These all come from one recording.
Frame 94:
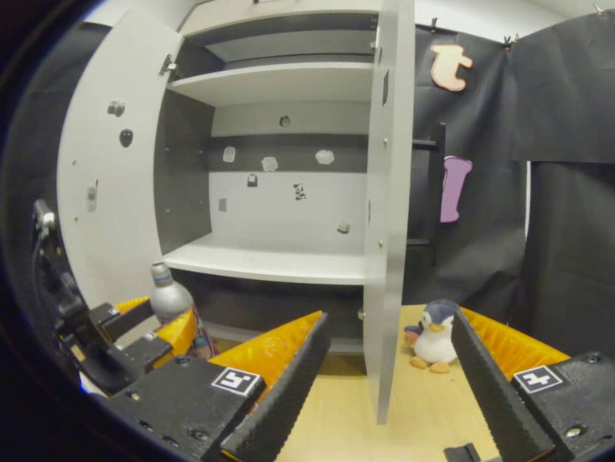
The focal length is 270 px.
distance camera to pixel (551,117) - 0.508 m
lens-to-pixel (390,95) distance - 0.181 m
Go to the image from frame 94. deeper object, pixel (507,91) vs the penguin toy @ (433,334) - pixel (507,91)
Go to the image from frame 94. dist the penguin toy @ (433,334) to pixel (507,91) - 1.125 m
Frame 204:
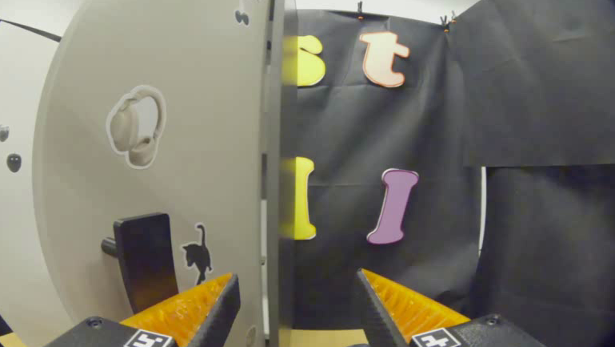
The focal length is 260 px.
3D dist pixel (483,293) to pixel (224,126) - 0.954 m
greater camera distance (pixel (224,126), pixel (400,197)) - pixel (400,197)
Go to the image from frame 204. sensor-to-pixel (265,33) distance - 0.292 m
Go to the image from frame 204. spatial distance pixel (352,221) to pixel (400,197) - 0.196 m
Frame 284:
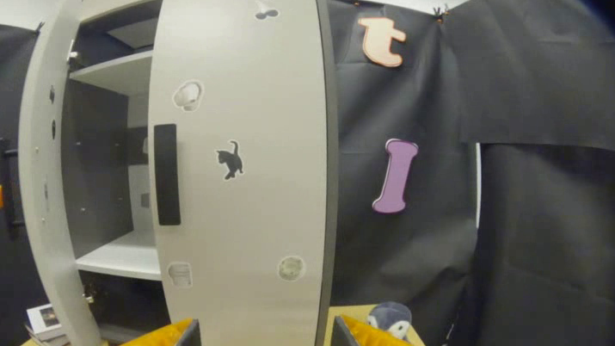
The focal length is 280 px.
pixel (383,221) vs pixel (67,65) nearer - pixel (67,65)
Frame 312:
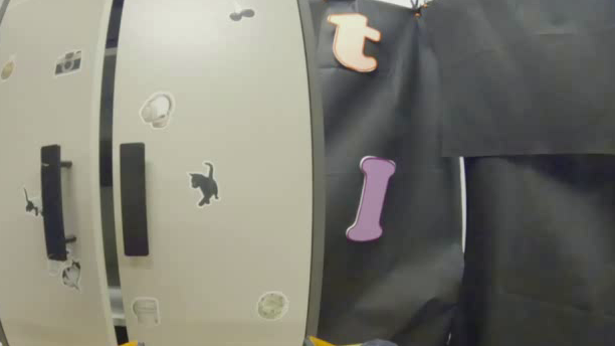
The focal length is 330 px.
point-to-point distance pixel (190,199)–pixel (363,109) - 0.801 m
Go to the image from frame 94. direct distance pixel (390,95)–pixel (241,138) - 0.633 m
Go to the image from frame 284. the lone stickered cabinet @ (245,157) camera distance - 0.372 m
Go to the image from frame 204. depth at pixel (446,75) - 0.835 m
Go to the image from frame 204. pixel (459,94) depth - 0.832 m
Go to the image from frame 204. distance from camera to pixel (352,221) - 0.845 m
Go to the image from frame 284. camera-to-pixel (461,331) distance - 0.840 m
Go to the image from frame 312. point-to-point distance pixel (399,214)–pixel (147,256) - 0.880 m
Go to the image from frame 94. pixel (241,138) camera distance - 0.723 m
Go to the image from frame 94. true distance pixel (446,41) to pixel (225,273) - 1.265 m
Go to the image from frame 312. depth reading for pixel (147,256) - 0.341 m
